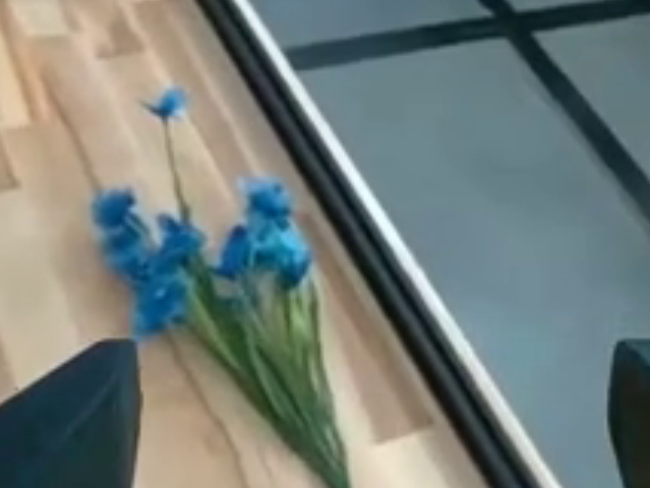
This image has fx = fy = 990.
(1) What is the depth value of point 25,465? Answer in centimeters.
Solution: approx. 7 centimeters
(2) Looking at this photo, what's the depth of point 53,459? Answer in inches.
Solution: approx. 3 inches
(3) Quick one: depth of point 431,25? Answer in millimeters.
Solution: approx. 2201 millimeters
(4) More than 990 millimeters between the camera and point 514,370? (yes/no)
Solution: yes
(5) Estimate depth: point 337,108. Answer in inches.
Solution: approx. 78 inches
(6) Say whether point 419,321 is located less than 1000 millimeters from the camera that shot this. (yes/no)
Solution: yes
